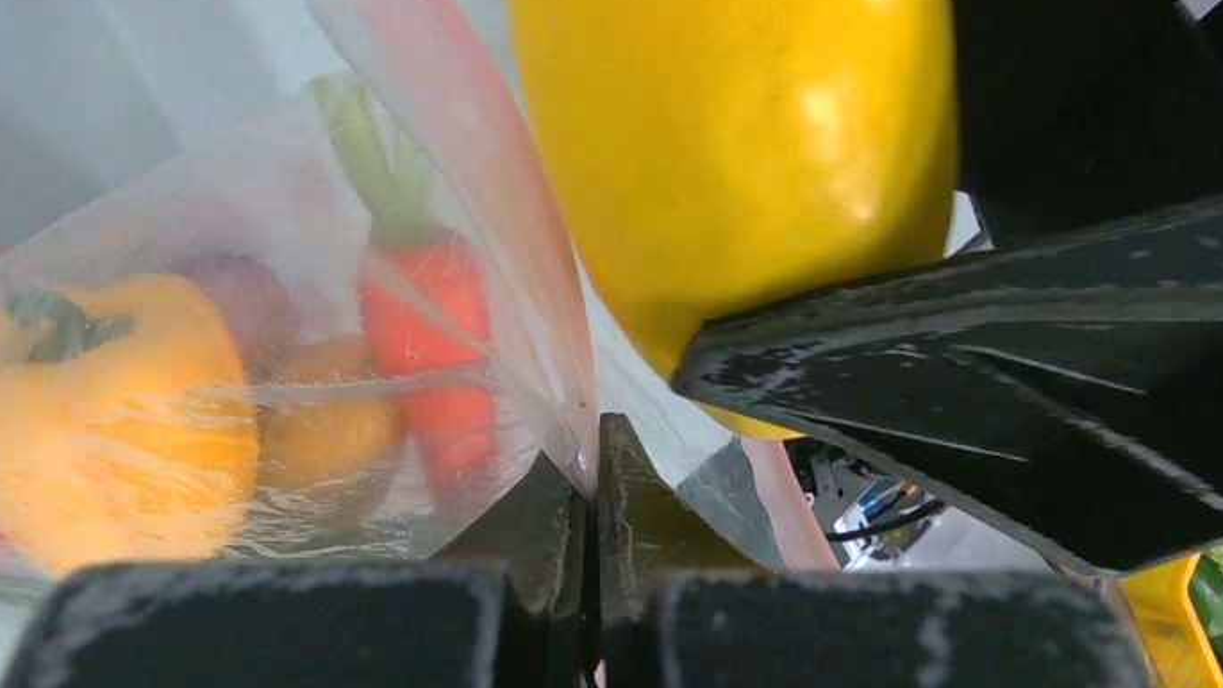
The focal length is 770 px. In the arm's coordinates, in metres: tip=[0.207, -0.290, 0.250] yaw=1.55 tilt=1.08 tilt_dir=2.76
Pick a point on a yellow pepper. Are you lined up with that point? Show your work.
Yellow pepper: pixel (95, 420)
Going straight down, the gripper lands at: (348, 419)
Offset right in the image ≈ -0.083 m
Offset up in the image ≈ 0.000 m
Image right, in the arm's axes = (cos(yaw), sin(yaw)) = (cos(1.55), sin(1.55)) = (0.021, 1.000)
Image up, in the arm's axes = (-sin(yaw), cos(yaw)) = (-1.000, 0.021)
Move = offset right × image right + offset up × image up = -0.083 × (0.021, 1.000) + 0.000 × (-1.000, 0.021) = (-0.002, -0.083) m
Target = tip + move = (0.207, -0.290) + (-0.002, -0.083) = (0.205, -0.373) m
Distance to move = √((-0.002)² + (-0.083)²) = 0.083 m
Lined up (within 0.02 m)? 0.083 ≥ 0.02, so no
